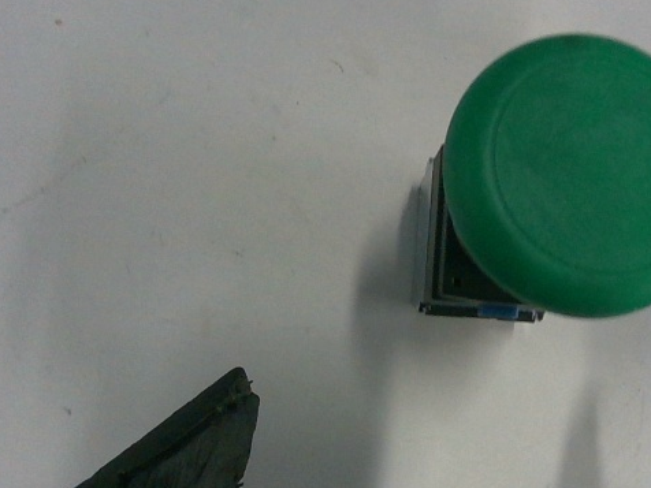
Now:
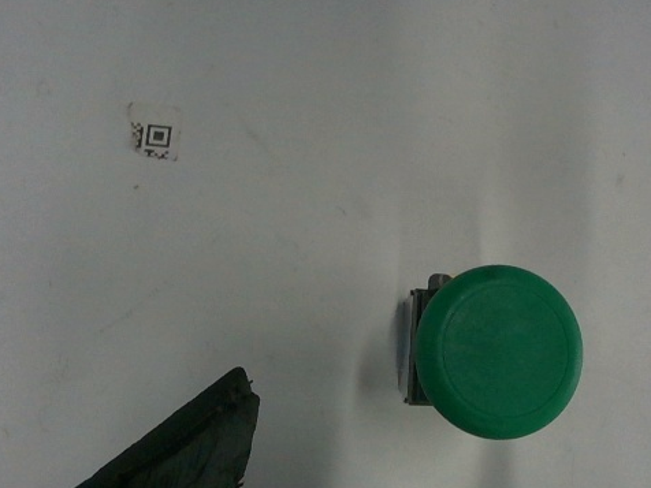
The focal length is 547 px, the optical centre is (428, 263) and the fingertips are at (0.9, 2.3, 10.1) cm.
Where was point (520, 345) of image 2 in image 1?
[624, 154]
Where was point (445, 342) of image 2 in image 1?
[496, 142]
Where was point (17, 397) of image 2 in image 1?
out of view
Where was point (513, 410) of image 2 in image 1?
[616, 264]
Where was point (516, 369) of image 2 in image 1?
[618, 196]
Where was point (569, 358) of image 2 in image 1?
out of view
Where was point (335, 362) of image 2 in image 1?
[326, 264]
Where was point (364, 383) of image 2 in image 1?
[365, 293]
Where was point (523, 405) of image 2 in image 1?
[632, 256]
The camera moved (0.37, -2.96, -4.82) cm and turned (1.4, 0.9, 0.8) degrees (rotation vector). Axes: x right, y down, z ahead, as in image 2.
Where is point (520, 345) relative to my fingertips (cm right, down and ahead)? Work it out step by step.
Match in image 1: (624, 154)
Lens distortion: small
Corrected for the turn = (624, 154) rotated by (-1.4, -0.9, -0.8) degrees = (612, 166)
Parallax in y = 166 - 345 = -179 px
Pixels from centre = 166 - 263 = -97 px
Depth = (focal length * move down - pixels from centre * move ahead) / parallax = (547 * (-2.96) - (-97) * (-4.82)) / (-179) = (-1619.12 - 467.54) / (-179) = -2086.66 / (-179) = 11.7 cm
Right of the camera = (x - centre x) * depth / focal length = (520 - 428) * 11.7 / 547 = 2.0 cm
Down from the camera = (y - centre y) * depth / focal length = (345 - 263) * 11.7 / 547 = 1.8 cm
From the fingertips = (right, down, depth) - fingertips = (2.0, 1.8, 11.7) - (0.9, 2.3, 10.1) = (1.1, -0.5, 1.6) cm
Between the fingers? no
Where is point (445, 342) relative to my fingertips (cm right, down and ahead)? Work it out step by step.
Match in image 1: (496, 142)
Lens distortion: small
Corrected for the turn = (496, 142) rotated by (-1.4, -0.9, -0.8) degrees = (485, 155)
Parallax in y = 155 - 342 = -187 px
Pixels from centre = 155 - 263 = -108 px
Depth = (focal length * move down - pixels from centre * move ahead) / parallax = (547 * (-2.96) - (-108) * (-4.82)) / (-187) = (-1619.12 - 520.56) / (-187) = -2139.68 / (-187) = 11.4 cm
Right of the camera = (x - centre x) * depth / focal length = (445 - 428) * 11.4 / 547 = 0.4 cm
Down from the camera = (y - centre y) * depth / focal length = (342 - 263) * 11.4 / 547 = 1.6 cm
From the fingertips = (right, down, depth) - fingertips = (0.4, 1.6, 11.4) - (0.9, 2.3, 10.1) = (-0.5, -0.7, 1.3) cm
Between the fingers? maybe
